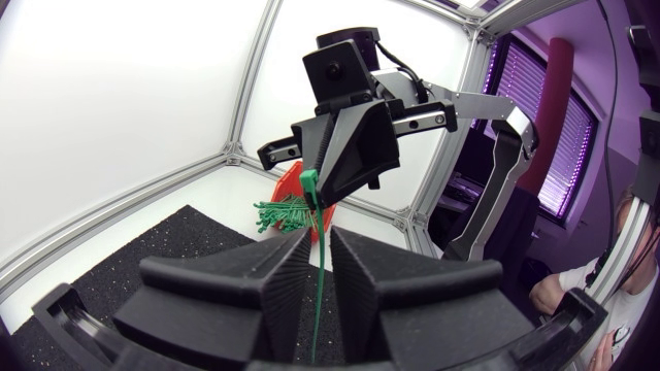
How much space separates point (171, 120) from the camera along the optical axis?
1.657 feet

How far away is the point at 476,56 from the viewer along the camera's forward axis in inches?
22.89

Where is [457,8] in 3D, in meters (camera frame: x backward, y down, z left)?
(-0.539, -0.528, -0.452)

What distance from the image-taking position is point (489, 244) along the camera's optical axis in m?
0.853

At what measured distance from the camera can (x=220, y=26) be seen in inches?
20.50

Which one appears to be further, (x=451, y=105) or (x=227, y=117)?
(x=227, y=117)

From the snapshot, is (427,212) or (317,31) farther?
(427,212)

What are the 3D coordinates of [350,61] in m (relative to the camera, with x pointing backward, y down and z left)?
(-0.170, -0.085, -0.023)

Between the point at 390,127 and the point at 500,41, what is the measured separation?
281.2cm

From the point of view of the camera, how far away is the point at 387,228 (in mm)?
741

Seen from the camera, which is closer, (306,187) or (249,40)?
(306,187)

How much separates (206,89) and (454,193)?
1605 millimetres

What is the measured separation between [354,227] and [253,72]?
0.618 m

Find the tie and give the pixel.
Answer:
(321, 255)

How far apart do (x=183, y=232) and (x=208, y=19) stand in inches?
20.46

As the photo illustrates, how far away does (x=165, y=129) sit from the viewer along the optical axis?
494 mm

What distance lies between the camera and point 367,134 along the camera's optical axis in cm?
15.8

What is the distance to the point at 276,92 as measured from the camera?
780mm
